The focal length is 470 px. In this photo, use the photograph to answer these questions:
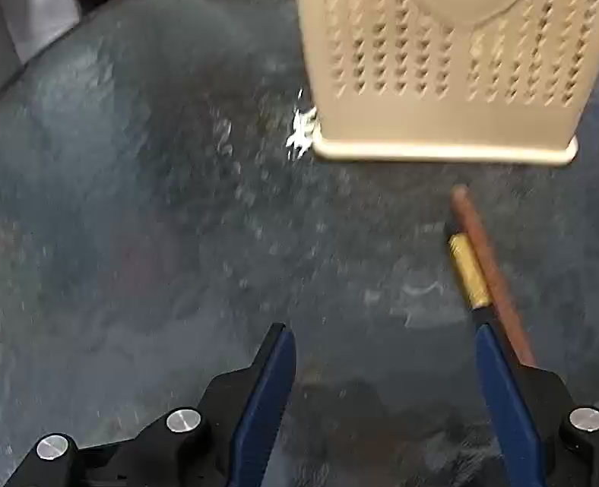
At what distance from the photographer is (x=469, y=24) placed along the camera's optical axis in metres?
0.155

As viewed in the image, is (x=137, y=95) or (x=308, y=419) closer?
(x=308, y=419)

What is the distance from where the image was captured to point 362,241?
0.631ft

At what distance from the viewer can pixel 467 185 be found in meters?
0.202

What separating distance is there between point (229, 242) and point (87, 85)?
0.211 m

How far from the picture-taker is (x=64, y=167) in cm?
25.7

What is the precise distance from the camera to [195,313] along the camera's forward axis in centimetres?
18.3

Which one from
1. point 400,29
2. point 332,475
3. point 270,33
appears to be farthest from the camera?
point 270,33

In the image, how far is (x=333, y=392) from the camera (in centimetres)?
15.5

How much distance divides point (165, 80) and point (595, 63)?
263 mm

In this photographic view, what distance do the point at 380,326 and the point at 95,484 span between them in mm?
118

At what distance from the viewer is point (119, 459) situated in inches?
3.10

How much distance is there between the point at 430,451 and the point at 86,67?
36.3cm

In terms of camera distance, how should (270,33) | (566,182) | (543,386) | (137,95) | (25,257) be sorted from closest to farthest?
1. (543,386)
2. (566,182)
3. (25,257)
4. (137,95)
5. (270,33)

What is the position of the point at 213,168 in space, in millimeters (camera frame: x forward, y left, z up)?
(234, 45, 38)

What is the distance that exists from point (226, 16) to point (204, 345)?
0.959ft

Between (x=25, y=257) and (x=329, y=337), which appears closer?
(x=329, y=337)

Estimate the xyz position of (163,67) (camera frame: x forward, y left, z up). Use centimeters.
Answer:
(31.3, 10.3, 12.4)

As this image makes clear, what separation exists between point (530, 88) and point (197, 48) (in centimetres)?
24.7

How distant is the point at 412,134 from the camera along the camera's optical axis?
208 millimetres

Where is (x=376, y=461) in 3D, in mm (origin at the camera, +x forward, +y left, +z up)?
(138, -22, -71)

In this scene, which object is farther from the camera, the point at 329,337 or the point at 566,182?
the point at 566,182

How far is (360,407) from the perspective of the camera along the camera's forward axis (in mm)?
150
